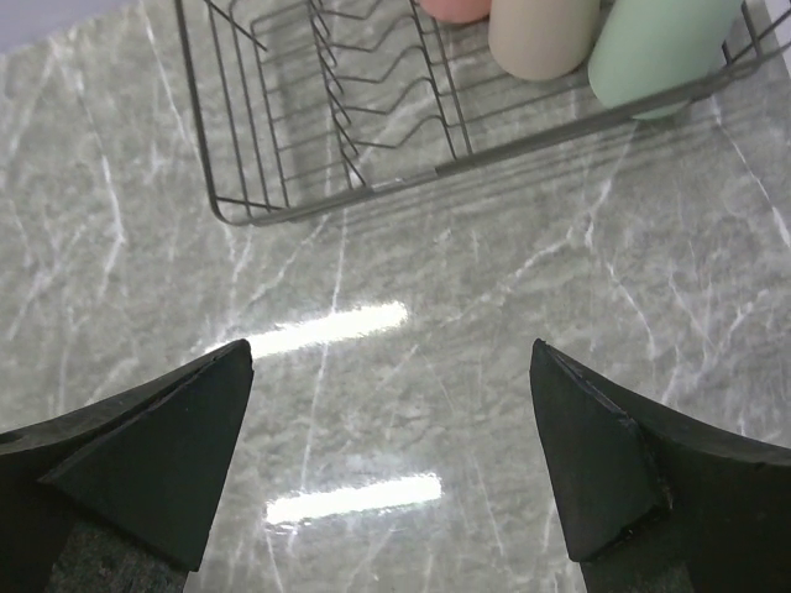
(1) Compared with the jaws, is the rack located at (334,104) on the left or the right?
Solution: left
(2) Forward distance along the tool axis, fingertips to the rack?
Solution: 0.358 m
(3) depth from camera for the beige cup located at (539,37)
Solution: 0.352 m
(4) What direction, left or right, puts the gripper in line with the beige cup located at (539,37)?
Solution: right
